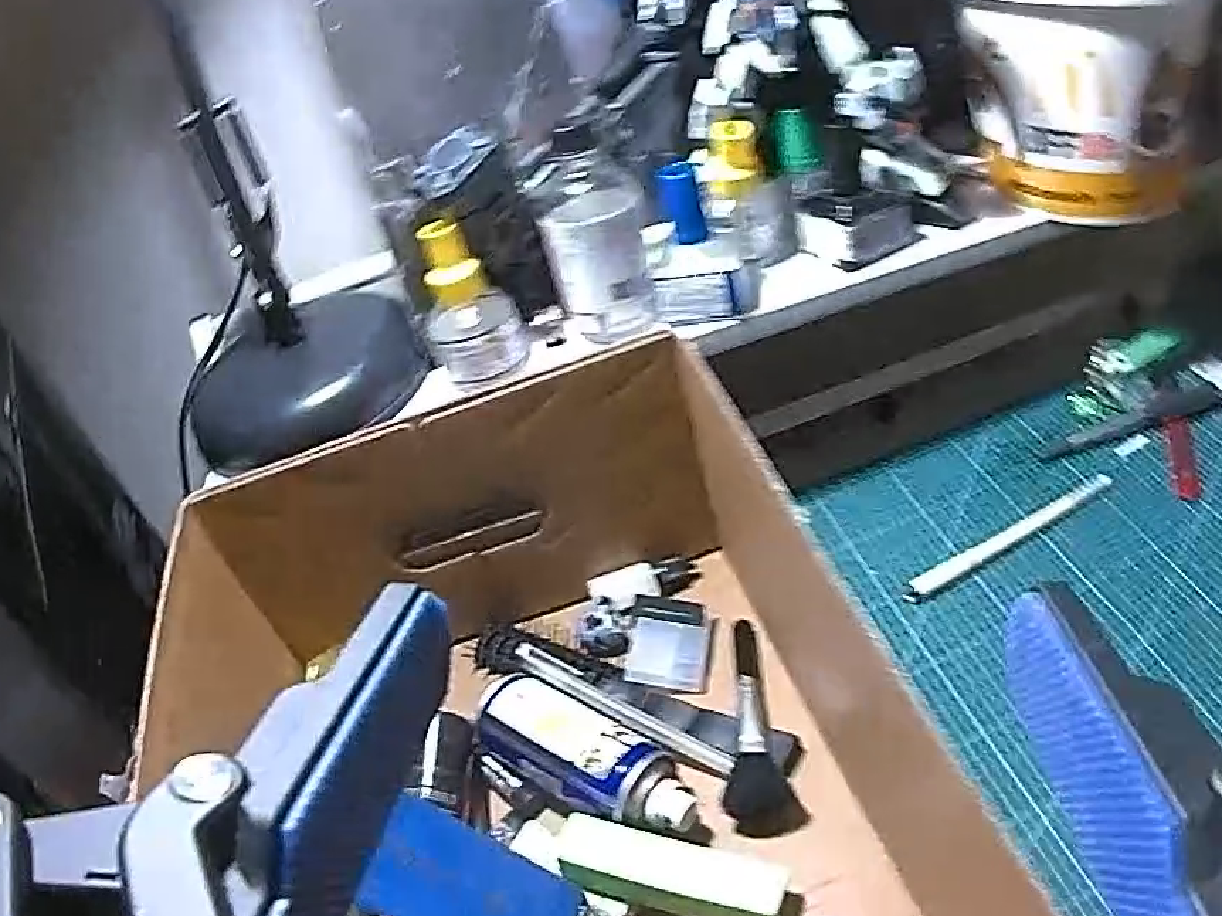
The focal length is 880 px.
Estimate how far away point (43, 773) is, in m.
0.332
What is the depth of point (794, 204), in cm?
48.2
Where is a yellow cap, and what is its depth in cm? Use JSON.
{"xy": [452, 278], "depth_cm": 40.6}
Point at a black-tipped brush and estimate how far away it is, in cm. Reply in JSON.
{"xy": [760, 803], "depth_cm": 35.7}
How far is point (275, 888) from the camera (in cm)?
6.8
